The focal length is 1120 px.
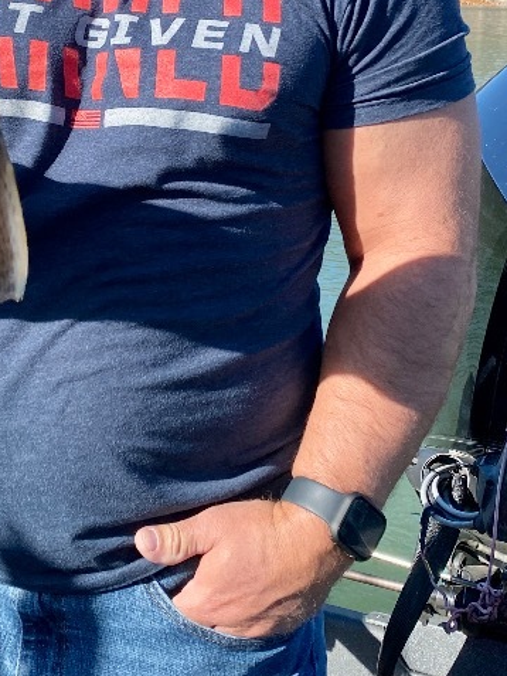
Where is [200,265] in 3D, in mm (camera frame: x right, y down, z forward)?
(-81, -110, 1713)

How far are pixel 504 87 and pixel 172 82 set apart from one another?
8.51 feet

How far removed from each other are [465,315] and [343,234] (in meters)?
0.23

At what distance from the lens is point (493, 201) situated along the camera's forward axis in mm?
3709

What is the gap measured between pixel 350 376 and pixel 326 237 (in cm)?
28

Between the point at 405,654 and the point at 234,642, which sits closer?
the point at 234,642

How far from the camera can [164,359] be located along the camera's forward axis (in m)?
1.72

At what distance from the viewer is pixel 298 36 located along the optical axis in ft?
5.49

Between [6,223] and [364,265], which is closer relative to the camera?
[6,223]

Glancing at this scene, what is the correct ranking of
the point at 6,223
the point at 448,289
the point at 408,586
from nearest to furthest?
the point at 6,223, the point at 448,289, the point at 408,586

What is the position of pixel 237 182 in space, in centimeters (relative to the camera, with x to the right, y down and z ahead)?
(-2, -24, 172)

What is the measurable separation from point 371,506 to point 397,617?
4.74 ft

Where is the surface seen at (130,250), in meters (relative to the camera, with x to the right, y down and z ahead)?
(-0.19, -0.13, 1.70)

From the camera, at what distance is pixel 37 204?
1.70 m

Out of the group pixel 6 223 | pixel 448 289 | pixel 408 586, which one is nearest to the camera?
pixel 6 223

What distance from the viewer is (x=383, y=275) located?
5.92 ft

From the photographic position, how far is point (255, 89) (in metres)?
1.67

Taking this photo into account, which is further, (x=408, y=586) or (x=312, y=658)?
(x=408, y=586)

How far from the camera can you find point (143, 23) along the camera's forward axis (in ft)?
5.56

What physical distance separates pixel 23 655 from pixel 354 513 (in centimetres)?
57

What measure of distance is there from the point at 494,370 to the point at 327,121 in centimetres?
190

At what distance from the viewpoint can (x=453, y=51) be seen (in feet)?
5.73

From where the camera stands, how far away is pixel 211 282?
5.66 ft
